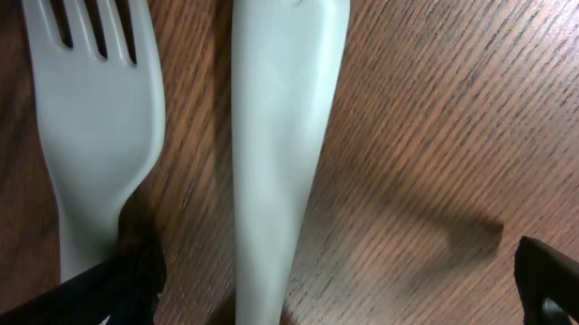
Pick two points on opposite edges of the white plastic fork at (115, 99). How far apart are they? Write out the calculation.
True span ≈ 2.6 cm
Endpoints: (37, 111), (163, 92)
Apparent span = √((163 - 37)² + (111 - 92)²) = 127 px
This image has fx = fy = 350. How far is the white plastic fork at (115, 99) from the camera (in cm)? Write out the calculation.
Distance from the camera = focal length · true span / apparent span = 350 · 2.6 / 127 = 7.2 cm
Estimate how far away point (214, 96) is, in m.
0.078
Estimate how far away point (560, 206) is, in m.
0.097
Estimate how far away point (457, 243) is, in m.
0.100
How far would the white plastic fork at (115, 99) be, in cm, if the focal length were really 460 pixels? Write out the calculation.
Distance from the camera = focal length · true span / apparent span = 460 · 2.6 / 127 = 9.4 cm
